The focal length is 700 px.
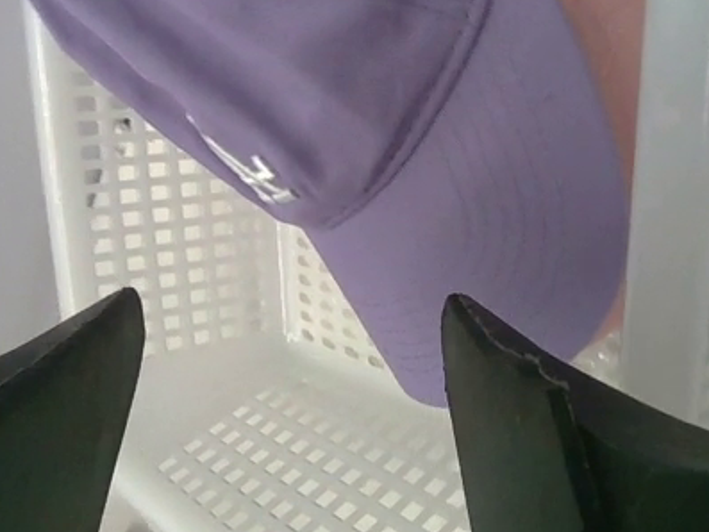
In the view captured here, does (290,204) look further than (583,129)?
Yes

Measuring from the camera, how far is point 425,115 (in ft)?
0.620

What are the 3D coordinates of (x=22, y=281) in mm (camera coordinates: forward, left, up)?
(569, 277, -13)

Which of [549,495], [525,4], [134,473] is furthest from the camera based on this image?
[134,473]

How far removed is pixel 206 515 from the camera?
0.276 m

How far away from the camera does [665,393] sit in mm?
128

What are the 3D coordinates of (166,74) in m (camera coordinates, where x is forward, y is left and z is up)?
(0.200, 0.055, 0.056)

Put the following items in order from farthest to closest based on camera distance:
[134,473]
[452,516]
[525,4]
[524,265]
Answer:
[134,473], [452,516], [524,265], [525,4]

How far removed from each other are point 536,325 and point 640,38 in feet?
0.280

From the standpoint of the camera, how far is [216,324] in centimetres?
32.6

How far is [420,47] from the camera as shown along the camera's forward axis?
18.6 centimetres

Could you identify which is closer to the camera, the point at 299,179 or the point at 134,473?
the point at 299,179

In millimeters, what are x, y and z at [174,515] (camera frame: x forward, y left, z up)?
(282, 73, -100)

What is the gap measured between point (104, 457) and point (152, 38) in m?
0.120

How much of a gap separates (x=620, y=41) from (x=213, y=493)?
0.222 metres

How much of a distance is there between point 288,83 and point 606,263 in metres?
0.102

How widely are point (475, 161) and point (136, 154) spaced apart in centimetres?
16.5

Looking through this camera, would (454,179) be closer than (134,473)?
Yes

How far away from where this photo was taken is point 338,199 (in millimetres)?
215

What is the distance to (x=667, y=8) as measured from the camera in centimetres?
11.3

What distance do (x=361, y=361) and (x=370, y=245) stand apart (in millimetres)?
120

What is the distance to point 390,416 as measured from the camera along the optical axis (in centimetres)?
31.1

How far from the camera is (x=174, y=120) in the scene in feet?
0.721
